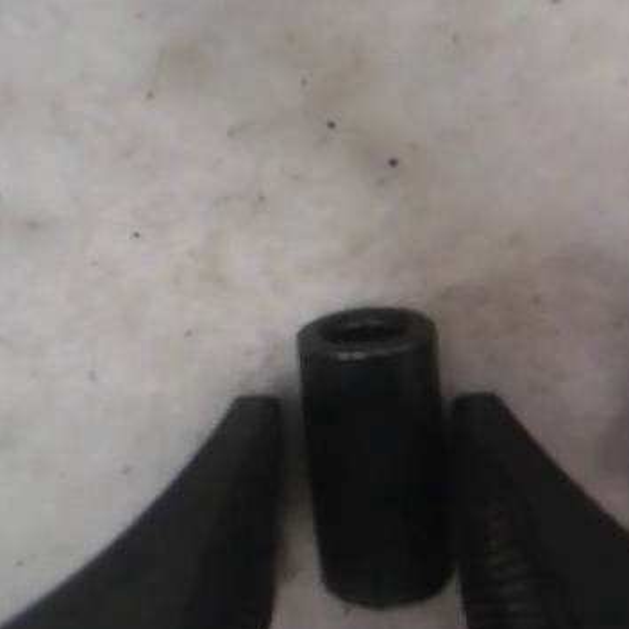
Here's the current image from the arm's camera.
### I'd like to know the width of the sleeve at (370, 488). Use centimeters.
1.7 cm

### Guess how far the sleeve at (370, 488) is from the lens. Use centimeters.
10.5 cm

